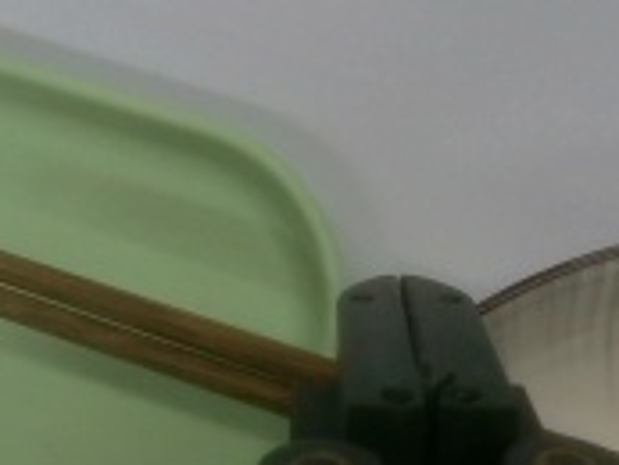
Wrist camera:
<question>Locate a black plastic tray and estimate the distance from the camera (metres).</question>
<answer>I don't see the black plastic tray anywhere in the frame.</answer>
<question>Tell me the distance from the camera to the surface at (295, 280).</question>
<answer>0.139 m.</answer>
<question>Find the tray and give the pixel.</question>
<answer>(295, 216)</answer>
